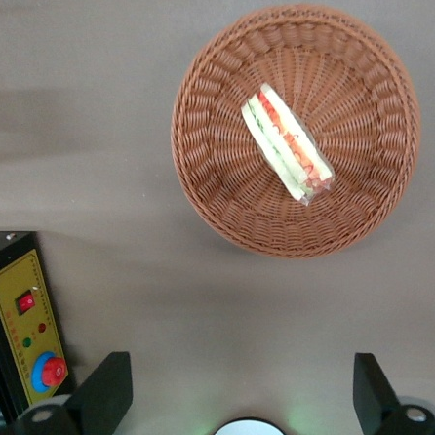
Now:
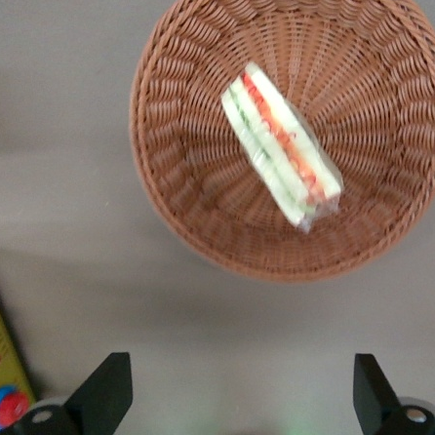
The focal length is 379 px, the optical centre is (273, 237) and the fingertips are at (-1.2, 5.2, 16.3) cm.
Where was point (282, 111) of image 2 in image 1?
[288, 118]
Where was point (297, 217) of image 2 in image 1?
[299, 195]
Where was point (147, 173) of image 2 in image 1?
[182, 167]
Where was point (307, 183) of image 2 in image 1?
[306, 169]
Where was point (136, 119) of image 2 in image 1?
[176, 124]
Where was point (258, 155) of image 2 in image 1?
[270, 151]
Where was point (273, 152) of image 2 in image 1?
[281, 148]
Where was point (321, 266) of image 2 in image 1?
[318, 246]
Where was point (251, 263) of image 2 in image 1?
[261, 243]
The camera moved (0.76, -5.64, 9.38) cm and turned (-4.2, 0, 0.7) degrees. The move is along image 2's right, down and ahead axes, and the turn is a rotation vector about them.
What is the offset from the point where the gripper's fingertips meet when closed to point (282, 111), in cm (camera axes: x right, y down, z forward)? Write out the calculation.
Same point in image 1: (288, 118)
Lens distortion: small
Without the rotation = (288, 118) rotated by (4.2, 0, -0.7) degrees = (287, 87)
Parallax in y = 87 − 111 = -24 px
Pixels from centre = 87 − 237 = -150 px
Depth = (focal length × move down − pixels from centre × move ahead) / parallax = (379 × (-5.64) − (-150) × 9.38) / (-24) = (-2137.56 − (-1407)) / (-24) = -730.56 / (-24) = 30.4 cm
Right of the camera = (x − centre x) × depth / focal length = (282 − 273) × 30.4 / 379 = 0.7 cm
Down from the camera = (y − centre y) × depth / focal length = (111 − 237) × 30.4 / 379 = -10.1 cm
Offset = (right, down, depth) − fingertips = (0.7, -10.1, 30.4) − (-1.2, 5.2, 16.3) = (1.9, -15.3, 14.1) cm
Between the fingers? no
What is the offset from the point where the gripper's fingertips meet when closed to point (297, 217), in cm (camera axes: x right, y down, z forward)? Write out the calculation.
Same point in image 1: (299, 195)
Lens distortion: small
Without the rotation = (299, 195) rotated by (4.2, 0, -0.7) degrees = (299, 166)
Parallax in y = 166 − 217 = -51 px
Pixels from centre = 166 − 237 = -71 px
Depth = (focal length × move down − pixels from centre × move ahead) / parallax = (379 × (-5.64) − (-71) × 9.38) / (-51) = (-2137.56 − (-665.98)) / (-51) = -1471.58 / (-51) = 28.9 cm
Right of the camera = (x − centre x) × depth / focal length = (297 − 273) × 28.9 / 379 = 1.8 cm
Down from the camera = (y − centre y) × depth / focal length = (217 − 237) × 28.9 / 379 = -1.5 cm
Offset = (right, down, depth) − fingertips = (1.8, -1.5, 28.9) − (-1.2, 5.2, 16.3) = (3.0, -6.7, 12.6) cm
Between the fingers? no
